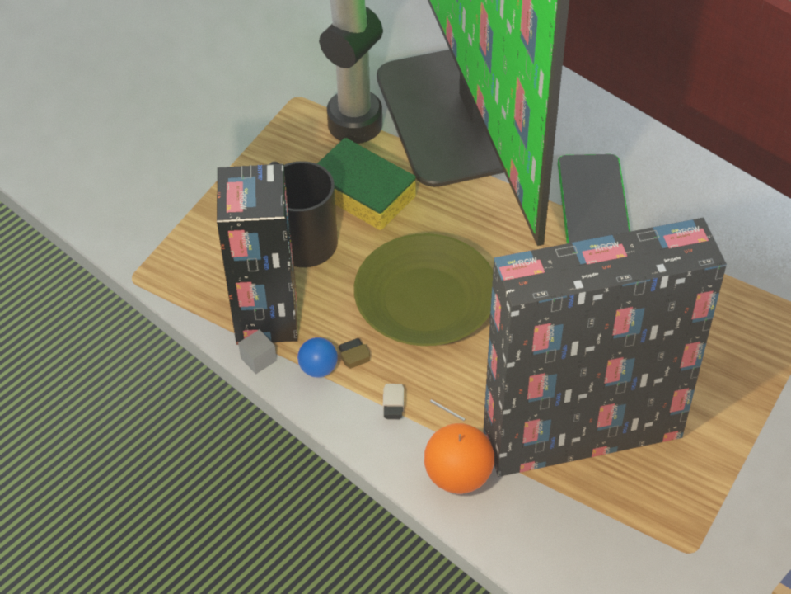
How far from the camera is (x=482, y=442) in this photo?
1.478 metres

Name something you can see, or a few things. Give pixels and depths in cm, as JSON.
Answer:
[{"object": "plate", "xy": [424, 289], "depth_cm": 166.9}, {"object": "ball", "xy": [317, 357], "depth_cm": 157.0}]

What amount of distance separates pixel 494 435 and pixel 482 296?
0.684 ft

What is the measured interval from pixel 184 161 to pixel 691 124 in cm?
68.3

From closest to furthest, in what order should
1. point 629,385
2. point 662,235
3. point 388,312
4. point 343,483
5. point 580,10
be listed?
1. point 662,235
2. point 629,385
3. point 388,312
4. point 580,10
5. point 343,483

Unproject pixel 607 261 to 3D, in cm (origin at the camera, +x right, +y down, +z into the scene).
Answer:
(18.9, -3.2, 132.8)

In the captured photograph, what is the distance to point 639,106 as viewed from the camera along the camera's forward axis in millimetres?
2044

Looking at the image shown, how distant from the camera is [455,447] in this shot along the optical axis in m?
1.468

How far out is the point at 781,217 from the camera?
1736 mm

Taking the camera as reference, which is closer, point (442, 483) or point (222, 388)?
point (442, 483)

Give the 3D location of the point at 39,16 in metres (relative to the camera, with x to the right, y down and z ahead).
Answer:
(-0.472, -0.372, 1.970)

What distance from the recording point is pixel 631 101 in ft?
6.722

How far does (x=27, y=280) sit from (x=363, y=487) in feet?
3.704

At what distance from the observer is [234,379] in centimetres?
161.1

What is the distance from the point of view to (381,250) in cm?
168.2

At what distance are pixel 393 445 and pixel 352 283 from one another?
0.222 meters

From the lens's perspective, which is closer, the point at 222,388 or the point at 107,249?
the point at 107,249

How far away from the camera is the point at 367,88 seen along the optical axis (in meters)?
1.774
